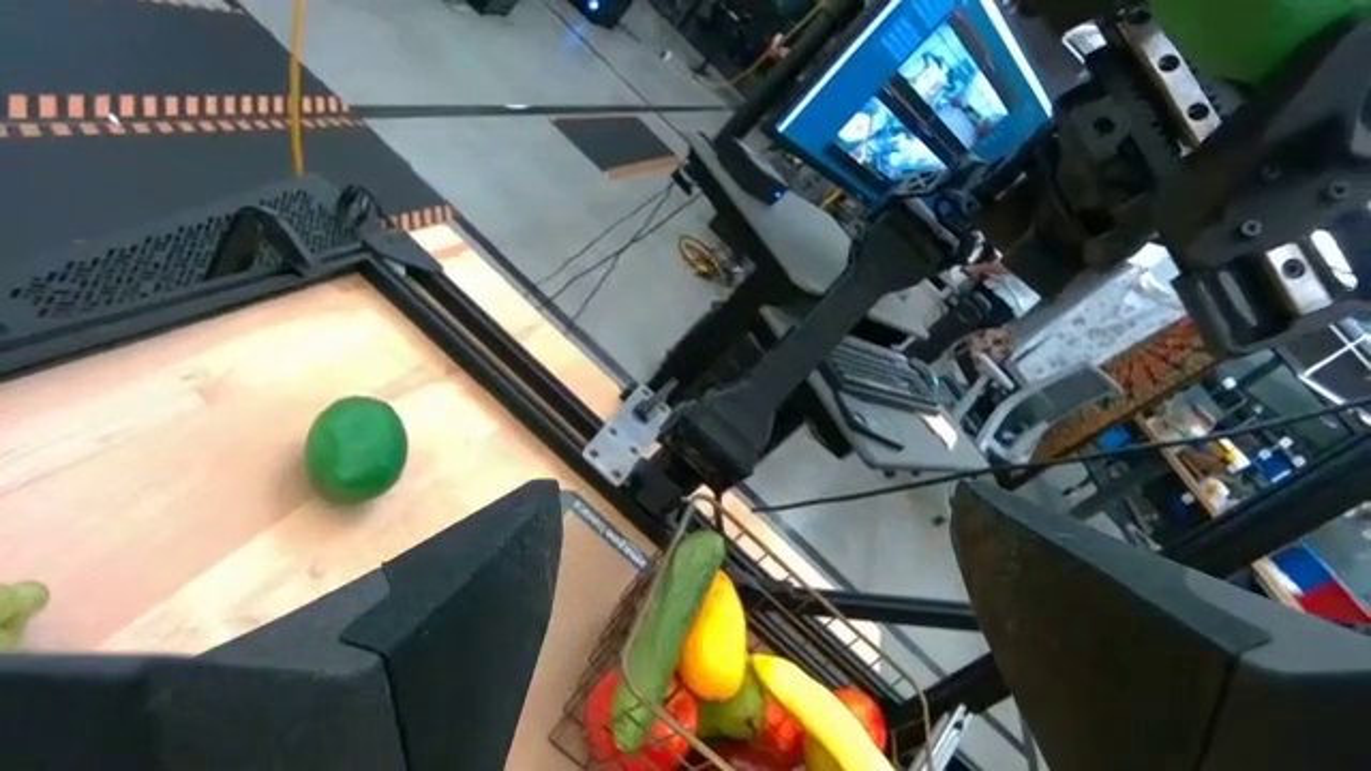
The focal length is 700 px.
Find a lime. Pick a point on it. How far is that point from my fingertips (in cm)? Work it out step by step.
Where the fingertips would meet: pixel (755, 513), depth ≈ 11.0 cm
Lime: pixel (354, 442), depth ≈ 46.8 cm
Forward = object depth − fingertip depth = 46.8 − 11.0 = 35.8 cm
Right of the fingertips ≈ -23.8 cm
Down from the fingertips ≈ 1.5 cm
Total distance = √(forward² + right² + down²) = √(35.8² + (-23.8)² + 1.5²) = 43.0 cm
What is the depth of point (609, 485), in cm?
69.2
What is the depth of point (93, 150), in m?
1.595
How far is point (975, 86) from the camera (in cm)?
134.1
